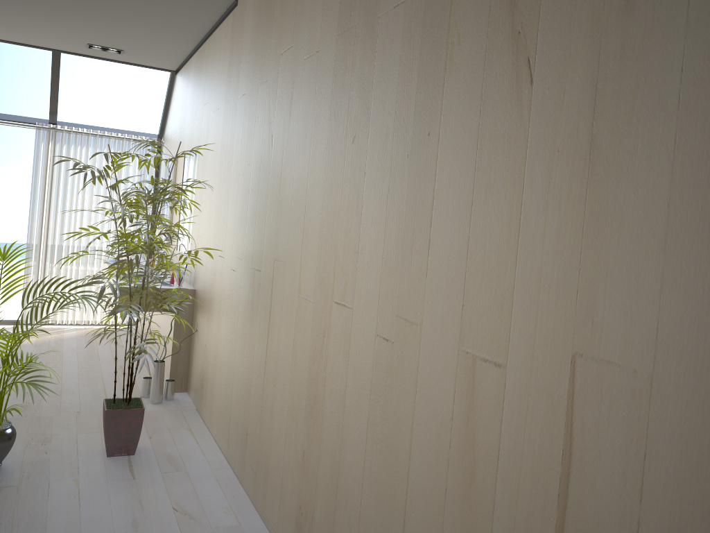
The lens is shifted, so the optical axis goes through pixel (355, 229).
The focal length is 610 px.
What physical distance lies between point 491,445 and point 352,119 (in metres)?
1.25

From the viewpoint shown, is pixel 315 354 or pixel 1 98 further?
pixel 1 98

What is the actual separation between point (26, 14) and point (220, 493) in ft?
12.9

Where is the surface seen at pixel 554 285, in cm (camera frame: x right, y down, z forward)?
(40, 11, 124)

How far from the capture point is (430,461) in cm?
160

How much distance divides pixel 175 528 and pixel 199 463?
2.27 ft

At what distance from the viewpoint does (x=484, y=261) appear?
146 cm

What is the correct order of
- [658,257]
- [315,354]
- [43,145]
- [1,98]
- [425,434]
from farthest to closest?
[1,98] → [43,145] → [315,354] → [425,434] → [658,257]

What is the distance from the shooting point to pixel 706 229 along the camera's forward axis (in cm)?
96

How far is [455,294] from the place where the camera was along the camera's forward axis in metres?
1.55

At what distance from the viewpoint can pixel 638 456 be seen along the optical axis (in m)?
1.04

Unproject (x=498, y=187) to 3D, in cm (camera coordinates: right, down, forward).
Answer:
(33, -10, 143)

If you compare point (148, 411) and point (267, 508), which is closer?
point (267, 508)

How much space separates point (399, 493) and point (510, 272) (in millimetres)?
774

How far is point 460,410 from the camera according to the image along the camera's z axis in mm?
1500

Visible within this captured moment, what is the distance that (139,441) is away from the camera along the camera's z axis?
3.56 m

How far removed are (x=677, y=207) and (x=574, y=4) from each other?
0.49 metres

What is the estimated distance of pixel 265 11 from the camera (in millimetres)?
3377

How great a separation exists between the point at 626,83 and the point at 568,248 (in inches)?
12.9

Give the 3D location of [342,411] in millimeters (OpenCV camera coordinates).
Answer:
(-44, 625, 2108)

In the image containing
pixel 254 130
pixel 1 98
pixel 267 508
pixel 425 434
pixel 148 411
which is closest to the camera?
pixel 425 434

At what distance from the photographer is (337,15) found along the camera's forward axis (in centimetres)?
242

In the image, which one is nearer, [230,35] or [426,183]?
[426,183]
